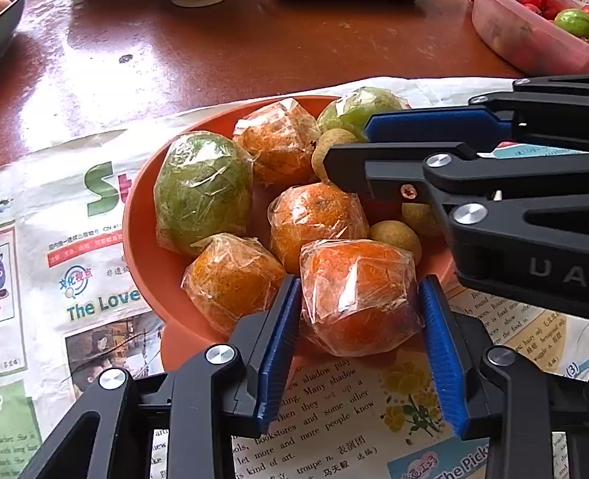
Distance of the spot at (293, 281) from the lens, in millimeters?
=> The spot at (293, 281) is at a depth of 118 millimeters.
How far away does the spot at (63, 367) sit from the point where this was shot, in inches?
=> The distance between the lens and the spot at (63, 367) is 5.3 inches.
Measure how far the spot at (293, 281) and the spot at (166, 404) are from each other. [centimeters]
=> In the real scene, the spot at (293, 281) and the spot at (166, 404) are separated by 5.8 centimeters, point to point.
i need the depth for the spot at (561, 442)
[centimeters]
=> In this image, the depth of the spot at (561, 442) is roughly 12.6 centimeters.
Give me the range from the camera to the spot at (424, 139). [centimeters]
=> The depth of the spot at (424, 139) is 13.1 centimeters.
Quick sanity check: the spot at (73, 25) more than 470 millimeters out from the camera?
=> No.
